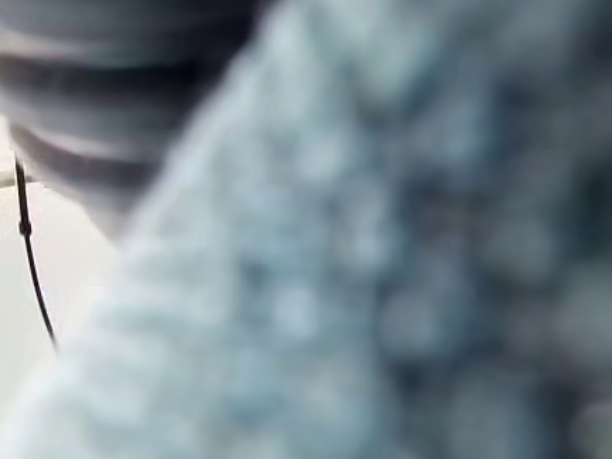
Q1. Would you say the spot at pixel column 146, row 128 is behind the spot at pixel column 347, row 252, depth-wise, from the camera's view?
A1. yes

Q2. How far is it from the spot at pixel column 20, row 81 over to the spot at pixel column 146, row 128?
A2. 17 mm

Q3. Compute the depth of the spot at pixel column 17, row 85 in camera coordinates.
A3. 66 mm

Q4. How far away does the spot at pixel column 512, row 369 sit from the point where this was shot?
A4. 43 mm

Q5. camera to the spot at pixel column 254, row 64 distance pls
A5. 64 mm

Q6. what depth is the spot at pixel column 82, row 116 at
A6. 71 mm

Q7. From the viewpoint of this shot, is the spot at pixel column 20, row 81 under 100 mm away?
A7. yes

